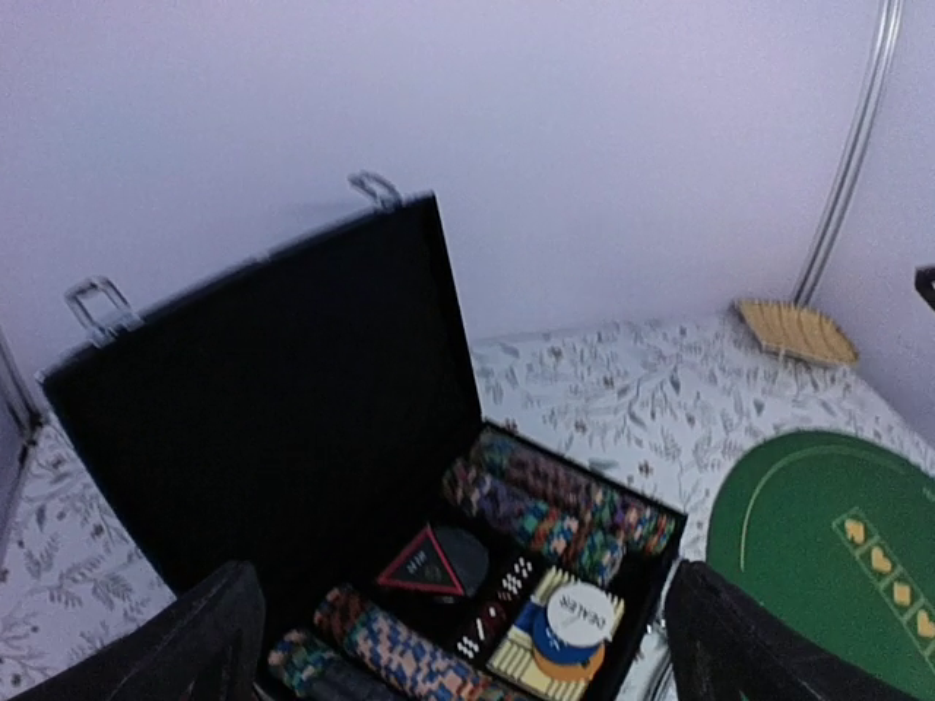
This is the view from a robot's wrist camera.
The triangular marker seen at column 420, row 568 sits 26 centimeters from the gripper's fingertips.
